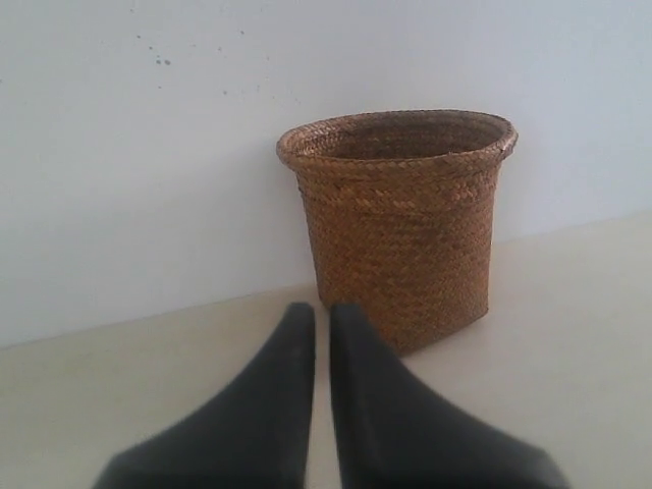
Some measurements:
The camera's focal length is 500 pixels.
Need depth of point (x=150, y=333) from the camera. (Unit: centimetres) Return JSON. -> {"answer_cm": 61.8}
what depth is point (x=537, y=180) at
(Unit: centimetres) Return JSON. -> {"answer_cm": 73.5}
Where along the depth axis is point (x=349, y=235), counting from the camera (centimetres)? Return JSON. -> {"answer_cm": 48.5}
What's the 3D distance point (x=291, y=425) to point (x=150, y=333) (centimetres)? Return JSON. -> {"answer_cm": 60.2}
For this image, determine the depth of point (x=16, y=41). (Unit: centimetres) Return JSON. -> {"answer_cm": 49.0}
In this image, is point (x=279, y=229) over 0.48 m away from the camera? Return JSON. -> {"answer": true}
